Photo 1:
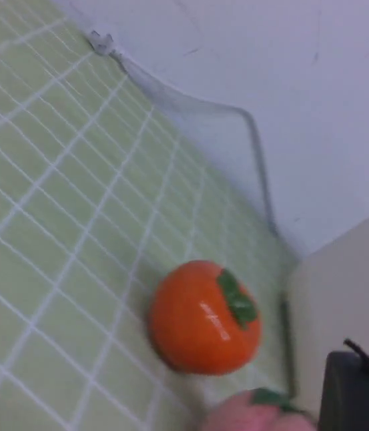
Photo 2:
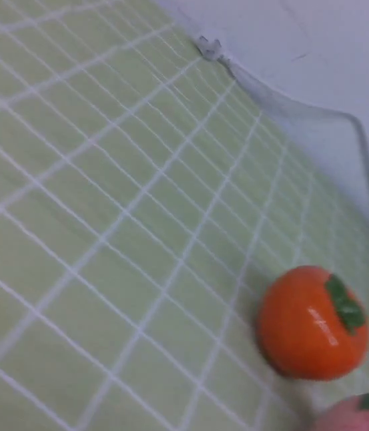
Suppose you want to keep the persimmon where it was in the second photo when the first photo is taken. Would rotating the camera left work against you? no
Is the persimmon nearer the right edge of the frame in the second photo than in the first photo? yes
